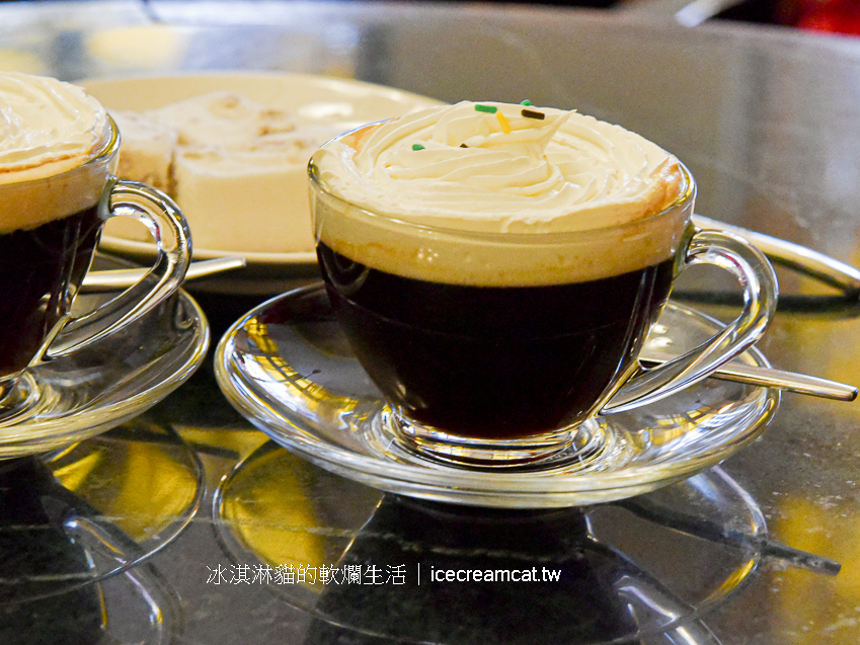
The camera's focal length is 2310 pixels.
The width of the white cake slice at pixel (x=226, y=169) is 0.057 metres.
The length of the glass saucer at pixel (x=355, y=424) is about 0.128 metres.
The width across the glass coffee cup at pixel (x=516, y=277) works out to 0.084 metres.
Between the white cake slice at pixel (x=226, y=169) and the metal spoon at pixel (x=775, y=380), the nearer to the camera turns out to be the metal spoon.
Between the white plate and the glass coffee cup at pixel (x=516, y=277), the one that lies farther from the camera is the white plate.
